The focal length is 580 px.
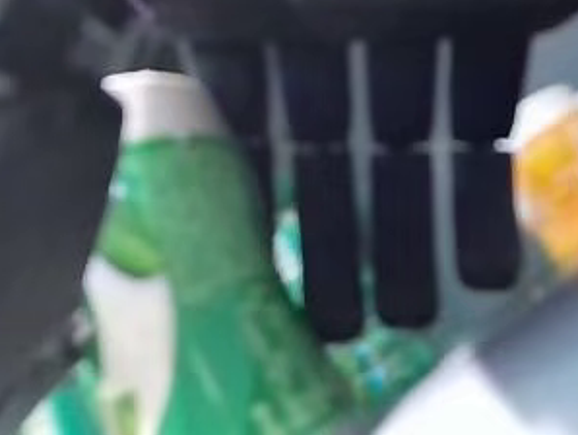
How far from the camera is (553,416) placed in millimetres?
64

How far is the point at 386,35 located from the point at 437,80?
0.026 meters

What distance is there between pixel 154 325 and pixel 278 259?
0.99 inches

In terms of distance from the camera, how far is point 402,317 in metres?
0.122

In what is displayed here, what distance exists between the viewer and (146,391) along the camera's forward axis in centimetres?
10.3

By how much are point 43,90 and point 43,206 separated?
0.014 metres

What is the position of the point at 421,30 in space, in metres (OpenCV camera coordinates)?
(0.021, -0.030, 0.089)

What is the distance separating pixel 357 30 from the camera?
0.084 metres

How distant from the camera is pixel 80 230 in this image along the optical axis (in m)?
0.082

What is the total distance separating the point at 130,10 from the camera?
0.072m

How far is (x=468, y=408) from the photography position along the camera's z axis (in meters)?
0.080

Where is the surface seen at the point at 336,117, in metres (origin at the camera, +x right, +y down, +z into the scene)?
(0.010, -0.020, 0.116)

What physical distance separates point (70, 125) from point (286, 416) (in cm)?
5.8

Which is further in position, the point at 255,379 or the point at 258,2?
the point at 255,379

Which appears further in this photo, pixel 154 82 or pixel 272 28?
pixel 154 82

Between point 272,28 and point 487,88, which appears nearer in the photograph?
point 272,28

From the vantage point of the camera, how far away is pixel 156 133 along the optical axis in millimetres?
112

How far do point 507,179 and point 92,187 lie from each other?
0.085 metres

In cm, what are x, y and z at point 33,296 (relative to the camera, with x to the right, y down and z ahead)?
(-3.1, 1.0, 8.1)

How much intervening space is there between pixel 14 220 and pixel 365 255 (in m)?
0.066

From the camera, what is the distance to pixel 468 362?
9.7 cm
